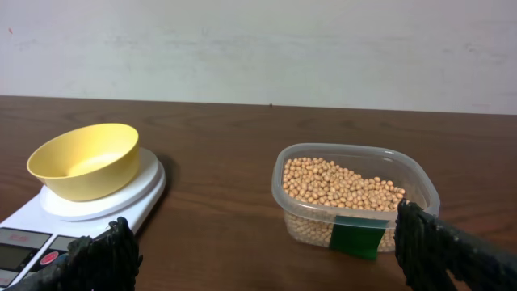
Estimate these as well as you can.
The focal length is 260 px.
In the left-right direction, the bowl seen at (83,164) is displaced from the claw by 9.2 inches to the left.
Depth-wise, along the approach, the scale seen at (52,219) lies in front of the fingers by 6.3 inches.
In this image, the scale sits on the gripper's left.
